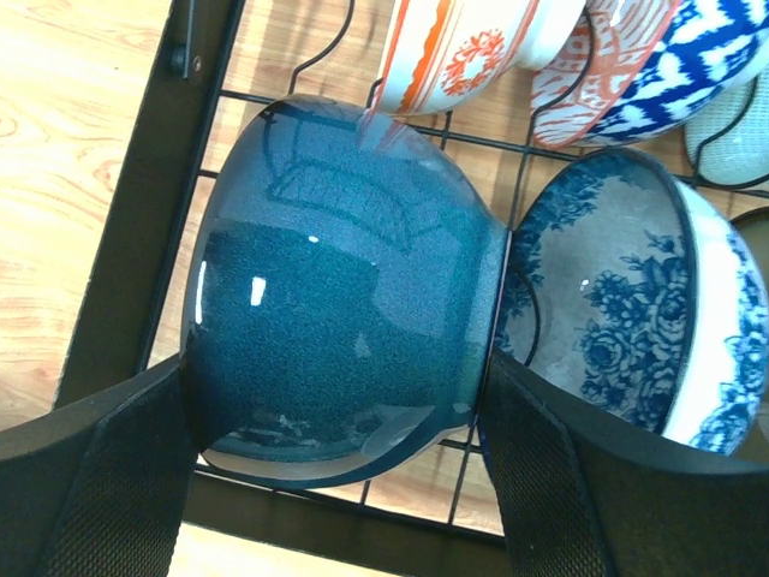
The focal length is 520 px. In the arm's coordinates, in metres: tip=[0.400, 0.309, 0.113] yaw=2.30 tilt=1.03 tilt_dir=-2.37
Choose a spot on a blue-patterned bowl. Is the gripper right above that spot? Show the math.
Blue-patterned bowl: pixel (719, 30)
Spot straight below the gripper: (344, 353)
Offset right in the image ~ 0.104 m
Offset up in the image ~ 0.087 m
Image right, in the arm's axes = (cos(yaw), sin(yaw)) = (cos(2.30), sin(2.30)) = (-0.666, 0.746)
Image up, in the arm's axes = (-sin(yaw), cos(yaw)) = (-0.746, -0.666)
Move = offset right * image right + offset up * image up = 0.104 * (-0.666, 0.746) + 0.087 * (-0.746, -0.666) = (-0.134, 0.020) m
Target = tip + move = (0.400, 0.309) + (-0.134, 0.020) = (0.266, 0.329) m
Length of the move = sqrt((-0.134)**2 + 0.020**2) = 0.135 m
Lined up (within 0.02 m)? 0.135 >= 0.02, so no
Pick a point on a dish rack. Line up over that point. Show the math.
Dish rack: pixel (326, 523)
Spot straight below the gripper: (344, 353)
Offset right in the image ~ -0.017 m
Offset up in the image ~ -0.070 m
Image right, in the arm's axes = (cos(yaw), sin(yaw)) = (cos(2.30), sin(2.30)) = (-0.666, 0.746)
Image up, in the arm's axes = (-sin(yaw), cos(yaw)) = (-0.746, -0.666)
Move = offset right * image right + offset up * image up = -0.017 * (-0.666, 0.746) + (-0.070) * (-0.746, -0.666) = (0.064, 0.034) m
Target = tip + move = (0.400, 0.309) + (0.064, 0.034) = (0.464, 0.343) m
Length of the move = sqrt(0.064**2 + 0.034**2) = 0.072 m
Lined up before moving (within 0.02 m)? 0.072 >= 0.02, so no
